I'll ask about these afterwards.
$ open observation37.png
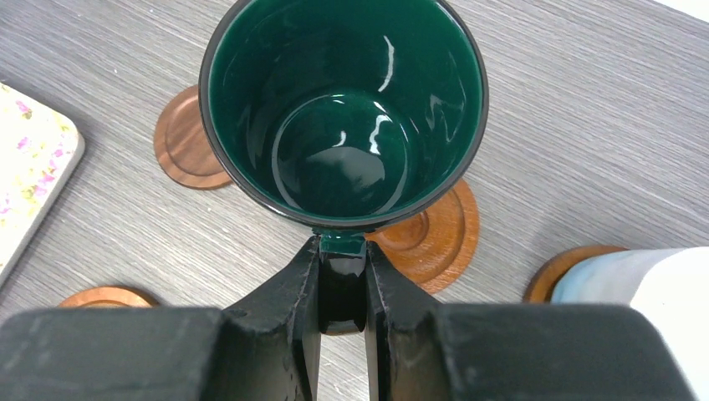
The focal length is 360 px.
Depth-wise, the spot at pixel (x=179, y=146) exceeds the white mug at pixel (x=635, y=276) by 11.9 cm.
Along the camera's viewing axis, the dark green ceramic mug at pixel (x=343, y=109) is 16.1 cm out.
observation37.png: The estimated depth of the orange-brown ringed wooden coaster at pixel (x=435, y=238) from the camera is 25.8 cm.
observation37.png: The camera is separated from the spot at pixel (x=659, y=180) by 26.2 cm.
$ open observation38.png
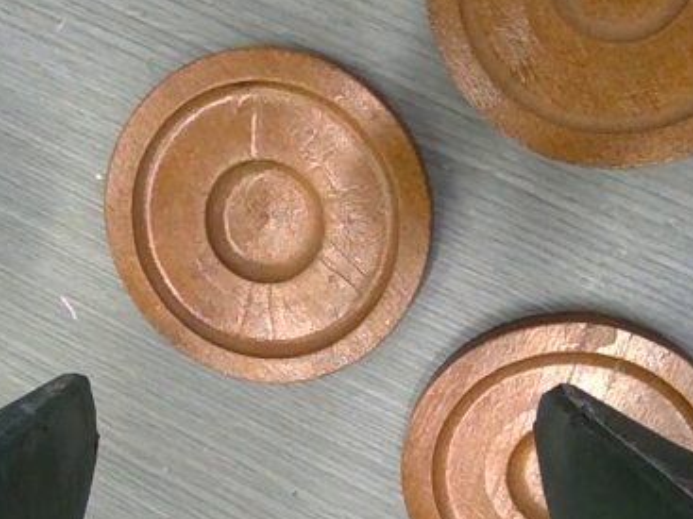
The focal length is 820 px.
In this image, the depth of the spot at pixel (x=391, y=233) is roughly 25.6 cm.
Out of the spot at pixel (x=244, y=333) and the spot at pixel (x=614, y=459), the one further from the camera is the spot at pixel (x=244, y=333).
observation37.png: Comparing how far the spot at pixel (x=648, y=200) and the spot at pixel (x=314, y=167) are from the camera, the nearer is the spot at pixel (x=314, y=167).
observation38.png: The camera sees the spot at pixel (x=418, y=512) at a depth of 27.5 cm.
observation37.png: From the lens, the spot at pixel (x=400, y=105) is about 15.2 cm away.
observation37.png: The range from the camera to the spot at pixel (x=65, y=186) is 29.4 cm.
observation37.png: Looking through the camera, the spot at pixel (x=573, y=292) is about 21.3 cm away.
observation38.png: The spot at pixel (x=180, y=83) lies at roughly 25.9 cm from the camera.
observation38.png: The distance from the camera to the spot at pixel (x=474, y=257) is 26.3 cm.
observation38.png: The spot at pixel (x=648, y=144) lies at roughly 23.2 cm from the camera.
